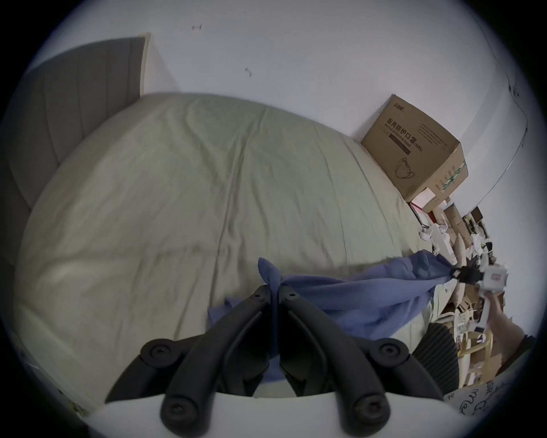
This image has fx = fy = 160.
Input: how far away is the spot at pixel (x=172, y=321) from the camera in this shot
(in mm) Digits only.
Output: 148
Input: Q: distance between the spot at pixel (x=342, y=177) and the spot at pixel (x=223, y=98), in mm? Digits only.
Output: 691
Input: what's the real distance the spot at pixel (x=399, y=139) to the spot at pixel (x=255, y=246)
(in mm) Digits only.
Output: 1103
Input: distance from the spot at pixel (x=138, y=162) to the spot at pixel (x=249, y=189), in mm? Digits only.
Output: 262
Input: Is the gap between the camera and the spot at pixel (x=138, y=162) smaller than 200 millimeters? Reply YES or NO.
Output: NO
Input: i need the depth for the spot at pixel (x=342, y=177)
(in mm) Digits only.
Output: 506
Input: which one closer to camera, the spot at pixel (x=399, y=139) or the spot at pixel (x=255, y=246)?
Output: spot at pixel (x=255, y=246)
